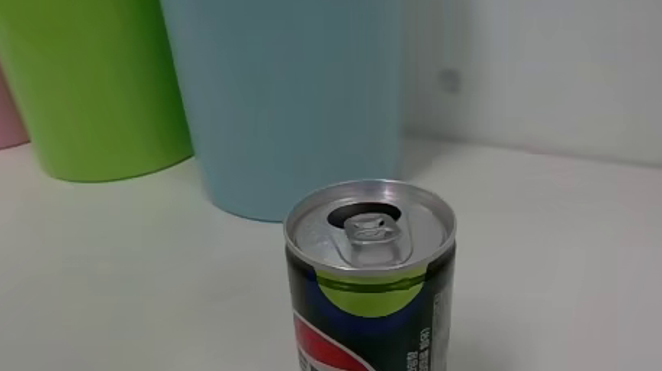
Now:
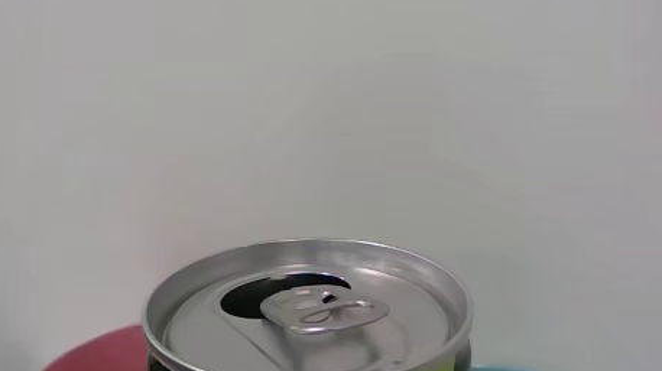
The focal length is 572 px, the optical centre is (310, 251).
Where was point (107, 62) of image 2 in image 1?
out of view
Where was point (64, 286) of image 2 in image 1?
out of view
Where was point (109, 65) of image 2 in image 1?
out of view
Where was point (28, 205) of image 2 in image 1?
out of view
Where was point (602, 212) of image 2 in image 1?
out of view
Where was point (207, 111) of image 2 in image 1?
out of view
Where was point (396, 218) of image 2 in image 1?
out of view
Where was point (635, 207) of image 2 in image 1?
out of view
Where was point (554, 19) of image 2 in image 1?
out of view
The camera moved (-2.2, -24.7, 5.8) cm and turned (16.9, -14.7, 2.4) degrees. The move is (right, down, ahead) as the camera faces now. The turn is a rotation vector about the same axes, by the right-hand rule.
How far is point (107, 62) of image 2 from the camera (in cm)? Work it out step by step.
Same point in image 1: out of view, so can't triangulate
Depth ~ 53.4 cm
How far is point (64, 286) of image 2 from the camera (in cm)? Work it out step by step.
Same point in image 1: out of view, so can't triangulate
Depth ~ 74.8 cm
